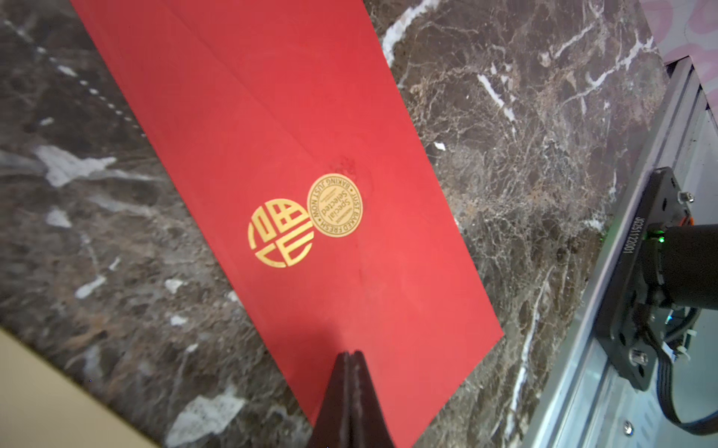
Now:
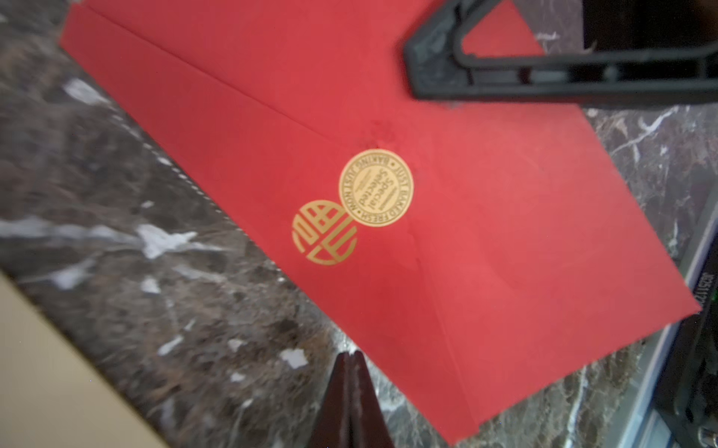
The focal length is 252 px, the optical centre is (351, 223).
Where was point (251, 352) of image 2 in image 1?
[193, 294]
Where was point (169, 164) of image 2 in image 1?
[77, 76]
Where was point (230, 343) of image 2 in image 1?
[168, 283]
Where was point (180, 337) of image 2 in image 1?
[102, 278]
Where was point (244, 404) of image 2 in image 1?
[188, 349]
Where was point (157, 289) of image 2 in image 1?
[68, 223]
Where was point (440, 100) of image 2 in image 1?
moved
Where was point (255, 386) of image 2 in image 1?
[200, 329]
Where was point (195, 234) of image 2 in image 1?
[115, 160]
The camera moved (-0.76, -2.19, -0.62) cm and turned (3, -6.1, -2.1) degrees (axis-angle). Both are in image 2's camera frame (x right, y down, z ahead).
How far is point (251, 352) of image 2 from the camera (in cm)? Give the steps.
Match in image 1: (193, 294)
Lens distortion: small, but non-square pixels can throw off triangulation
Estimated depth: about 10.0 cm
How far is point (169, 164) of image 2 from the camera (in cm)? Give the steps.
Match in image 1: (77, 76)
Lens distortion: small, but non-square pixels can throw off triangulation
Estimated depth: about 9.8 cm
